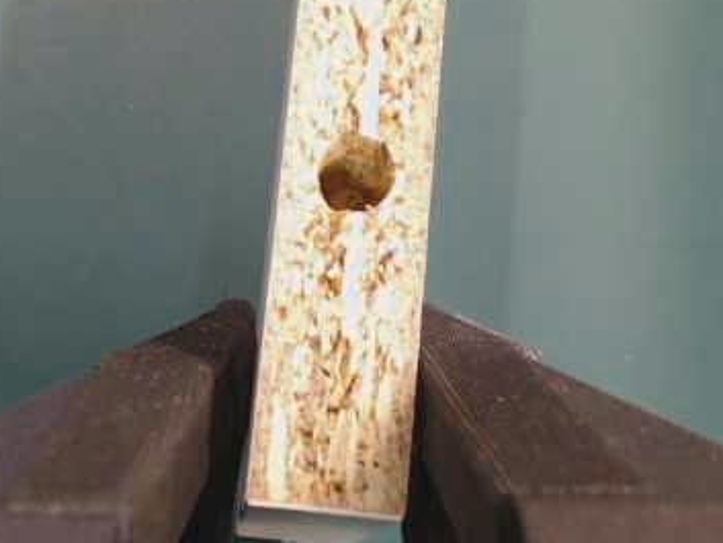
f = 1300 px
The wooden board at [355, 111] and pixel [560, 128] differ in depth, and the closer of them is the wooden board at [355, 111].
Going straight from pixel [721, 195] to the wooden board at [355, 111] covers 7.8cm.
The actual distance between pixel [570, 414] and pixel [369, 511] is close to 2.6cm.
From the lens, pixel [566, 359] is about 16.0cm away.
